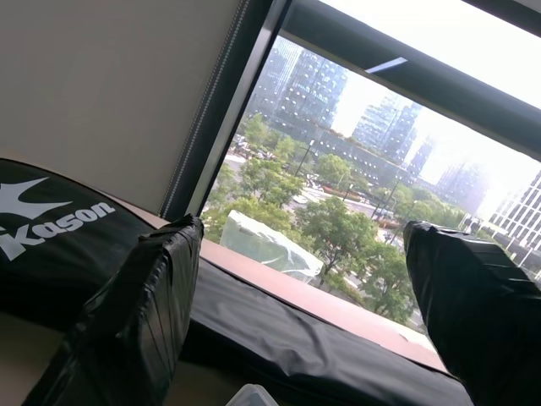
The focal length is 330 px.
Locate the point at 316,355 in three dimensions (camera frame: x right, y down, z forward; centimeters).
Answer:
(4.5, 13.8, 30.0)

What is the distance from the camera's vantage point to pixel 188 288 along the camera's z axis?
0.286 feet

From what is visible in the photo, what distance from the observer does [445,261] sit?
0.079 m

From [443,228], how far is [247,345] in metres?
0.221

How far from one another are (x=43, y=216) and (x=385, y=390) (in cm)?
33.2

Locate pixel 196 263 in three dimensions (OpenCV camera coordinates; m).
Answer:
(-0.020, 0.017, 0.097)

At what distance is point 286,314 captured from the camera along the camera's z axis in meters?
0.357

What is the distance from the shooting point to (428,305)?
0.085 m

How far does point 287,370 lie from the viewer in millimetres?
262

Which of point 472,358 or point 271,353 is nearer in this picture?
point 472,358

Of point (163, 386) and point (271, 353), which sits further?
point (271, 353)

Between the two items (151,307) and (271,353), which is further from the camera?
(271,353)

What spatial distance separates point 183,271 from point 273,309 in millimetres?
291

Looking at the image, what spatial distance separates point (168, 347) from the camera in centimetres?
7.1

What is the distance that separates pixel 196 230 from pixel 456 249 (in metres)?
0.067

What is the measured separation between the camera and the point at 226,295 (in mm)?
336

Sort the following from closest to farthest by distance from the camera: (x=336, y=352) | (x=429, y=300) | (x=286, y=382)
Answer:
(x=429, y=300), (x=286, y=382), (x=336, y=352)

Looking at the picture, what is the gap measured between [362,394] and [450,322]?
23.7cm

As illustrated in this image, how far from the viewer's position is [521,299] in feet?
0.196

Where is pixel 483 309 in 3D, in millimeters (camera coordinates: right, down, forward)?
(43, 21, 66)

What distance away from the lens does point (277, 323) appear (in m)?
0.328

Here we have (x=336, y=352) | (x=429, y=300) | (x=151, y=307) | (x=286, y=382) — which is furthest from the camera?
(x=336, y=352)

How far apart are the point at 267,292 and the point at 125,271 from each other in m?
0.342
